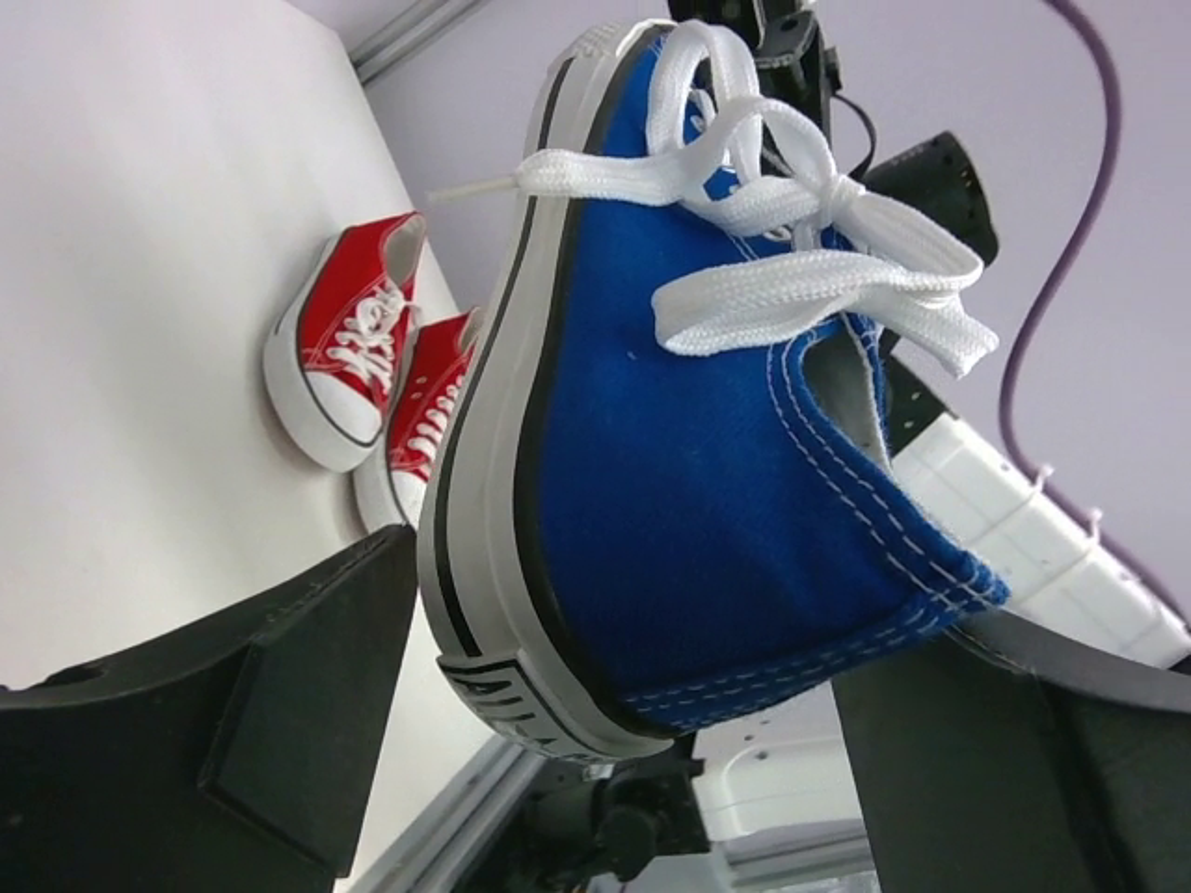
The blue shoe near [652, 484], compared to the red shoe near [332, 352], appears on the right side in the image.
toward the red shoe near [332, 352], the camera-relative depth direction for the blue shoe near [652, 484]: farther
